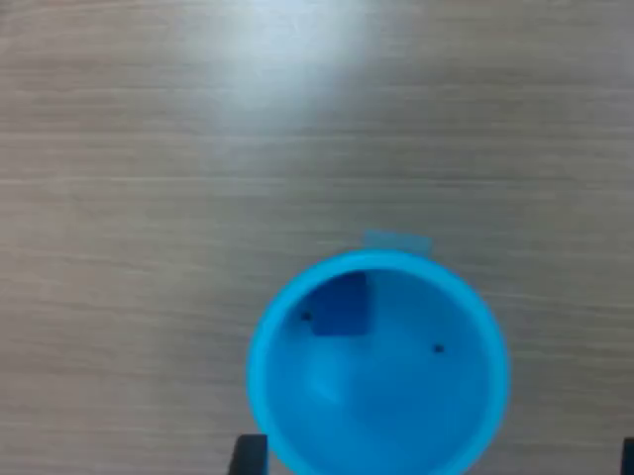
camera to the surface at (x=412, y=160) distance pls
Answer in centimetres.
The surface at (x=412, y=160) has a depth from the camera of 29.4cm.
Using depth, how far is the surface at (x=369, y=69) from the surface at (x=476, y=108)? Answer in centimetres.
The distance from the surface at (x=369, y=69) to the surface at (x=476, y=108) is 5.4cm.
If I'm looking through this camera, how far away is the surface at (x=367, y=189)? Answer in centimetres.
The distance from the camera to the surface at (x=367, y=189) is 29.7cm.
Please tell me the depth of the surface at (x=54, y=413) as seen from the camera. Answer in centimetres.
From where the picture was taken, the surface at (x=54, y=413) is about 32.5cm away.
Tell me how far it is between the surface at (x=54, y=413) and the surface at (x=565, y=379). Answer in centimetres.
In the real scene, the surface at (x=54, y=413) and the surface at (x=565, y=379) are separated by 26.4cm, point to point.
